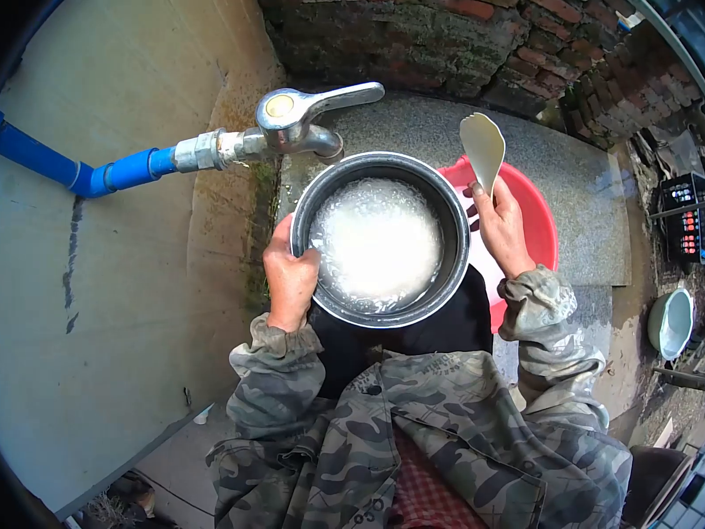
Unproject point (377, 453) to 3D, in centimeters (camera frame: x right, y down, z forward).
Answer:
(2.1, 19.0, 22.4)

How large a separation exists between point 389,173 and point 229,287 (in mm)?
346

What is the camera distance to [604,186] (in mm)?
743

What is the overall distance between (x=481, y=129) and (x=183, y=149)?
0.300 meters

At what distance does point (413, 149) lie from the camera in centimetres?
73.1

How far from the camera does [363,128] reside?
73.3 centimetres

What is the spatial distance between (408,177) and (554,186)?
70.5cm

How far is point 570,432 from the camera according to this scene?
0.168 metres

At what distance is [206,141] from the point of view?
149mm

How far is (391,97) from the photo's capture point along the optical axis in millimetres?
746

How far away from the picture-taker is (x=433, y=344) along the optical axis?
16.33 inches

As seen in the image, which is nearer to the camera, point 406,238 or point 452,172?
point 406,238

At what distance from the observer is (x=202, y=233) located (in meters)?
0.381

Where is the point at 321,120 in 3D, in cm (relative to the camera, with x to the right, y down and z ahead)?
(-9.9, -42.9, 73.3)

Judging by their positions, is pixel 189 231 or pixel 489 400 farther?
pixel 189 231

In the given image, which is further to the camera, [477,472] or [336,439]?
[336,439]

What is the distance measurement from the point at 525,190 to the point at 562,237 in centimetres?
33.3

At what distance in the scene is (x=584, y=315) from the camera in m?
0.697

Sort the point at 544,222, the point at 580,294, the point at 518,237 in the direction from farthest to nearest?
1. the point at 580,294
2. the point at 544,222
3. the point at 518,237

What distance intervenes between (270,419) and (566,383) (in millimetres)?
355

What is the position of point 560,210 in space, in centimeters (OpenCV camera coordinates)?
(71.5, -19.3, 72.7)

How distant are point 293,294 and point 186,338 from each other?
0.186m

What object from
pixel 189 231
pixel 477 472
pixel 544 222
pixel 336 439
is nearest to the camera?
pixel 477 472
